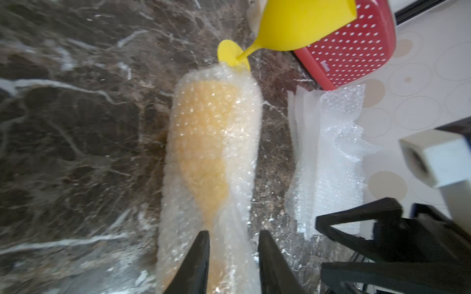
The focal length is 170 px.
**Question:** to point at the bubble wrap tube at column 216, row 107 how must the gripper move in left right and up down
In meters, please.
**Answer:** Left by 0.015 m and up by 0.051 m.

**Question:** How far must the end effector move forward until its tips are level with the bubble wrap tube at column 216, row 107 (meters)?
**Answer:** 0.083 m.

